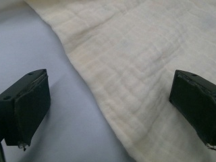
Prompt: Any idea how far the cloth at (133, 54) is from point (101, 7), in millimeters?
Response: Looks like 55 millimeters.

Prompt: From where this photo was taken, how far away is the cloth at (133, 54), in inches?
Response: Its depth is about 4 inches.

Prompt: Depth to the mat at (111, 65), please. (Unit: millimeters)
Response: It's about 100 millimeters away.

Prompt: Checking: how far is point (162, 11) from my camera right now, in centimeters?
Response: The depth is 14 centimeters.

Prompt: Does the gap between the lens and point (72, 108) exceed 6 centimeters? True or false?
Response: true

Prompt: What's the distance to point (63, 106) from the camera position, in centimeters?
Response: Approximately 10 centimeters.

